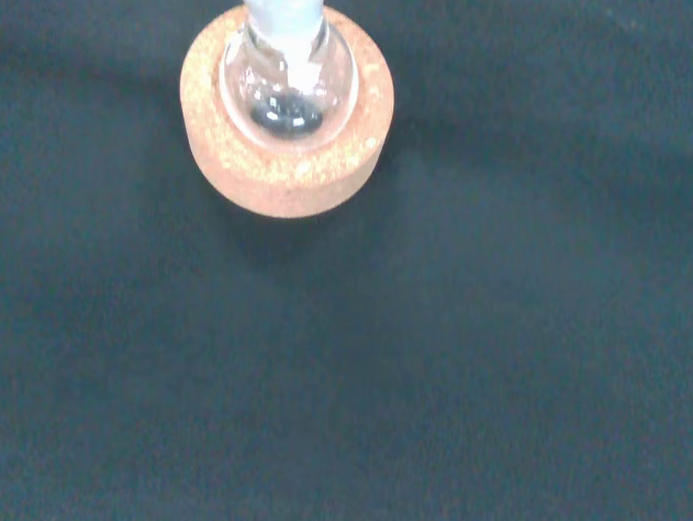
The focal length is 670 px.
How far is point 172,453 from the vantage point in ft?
0.759

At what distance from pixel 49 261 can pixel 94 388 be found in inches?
1.98

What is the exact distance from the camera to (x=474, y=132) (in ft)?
0.937

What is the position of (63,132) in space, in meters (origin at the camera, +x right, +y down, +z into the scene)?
(-0.109, -0.050, 0.262)

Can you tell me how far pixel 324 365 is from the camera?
9.72 inches

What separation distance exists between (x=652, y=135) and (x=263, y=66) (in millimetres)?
177

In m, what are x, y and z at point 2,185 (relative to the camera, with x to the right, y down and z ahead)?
(-0.128, -0.028, 0.253)

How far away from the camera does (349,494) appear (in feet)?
0.768

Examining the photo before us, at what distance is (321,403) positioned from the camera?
0.243 meters

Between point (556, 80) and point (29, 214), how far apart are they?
22.4 cm

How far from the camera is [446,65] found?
29.4 centimetres

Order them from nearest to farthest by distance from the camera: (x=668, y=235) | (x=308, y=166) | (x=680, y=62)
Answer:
(x=308, y=166)
(x=668, y=235)
(x=680, y=62)

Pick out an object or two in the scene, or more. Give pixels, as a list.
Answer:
- small round glass flask (287,77)

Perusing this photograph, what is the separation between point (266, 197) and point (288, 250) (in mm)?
24

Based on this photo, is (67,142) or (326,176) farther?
(67,142)

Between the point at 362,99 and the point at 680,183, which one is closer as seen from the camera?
the point at 362,99

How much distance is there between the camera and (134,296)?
0.246m

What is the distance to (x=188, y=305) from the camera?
248 mm
